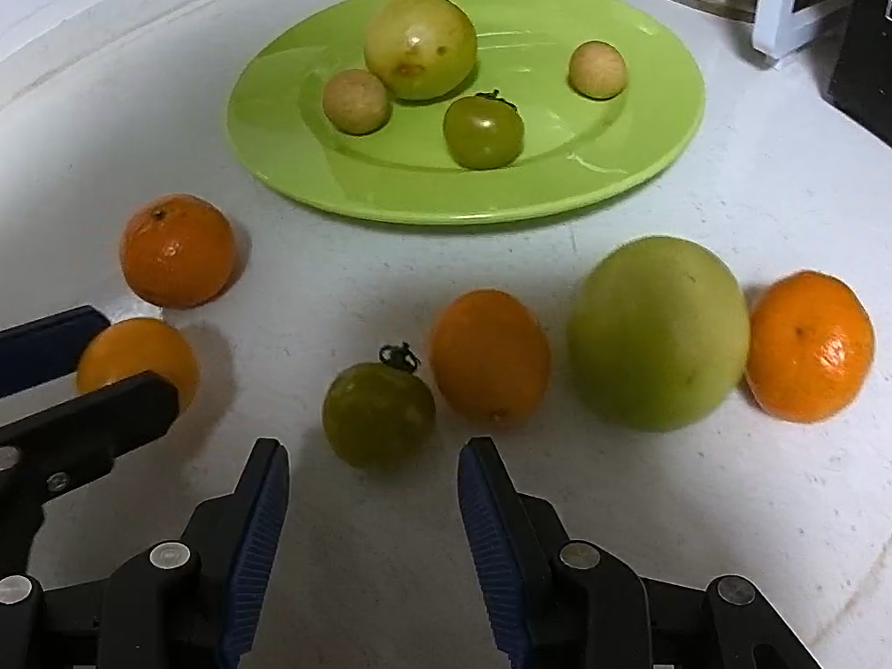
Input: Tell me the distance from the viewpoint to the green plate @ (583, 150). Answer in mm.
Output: approximately 188 millimetres
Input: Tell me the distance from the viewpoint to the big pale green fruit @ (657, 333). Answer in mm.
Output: approximately 110 millimetres
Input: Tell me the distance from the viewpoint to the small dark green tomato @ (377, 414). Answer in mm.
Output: approximately 129 millimetres
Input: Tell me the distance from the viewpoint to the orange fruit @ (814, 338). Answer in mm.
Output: approximately 102 millimetres
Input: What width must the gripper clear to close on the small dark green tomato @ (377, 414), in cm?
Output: approximately 2.8 centimetres
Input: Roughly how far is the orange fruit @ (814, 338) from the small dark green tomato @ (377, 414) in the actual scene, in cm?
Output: approximately 11.3 centimetres
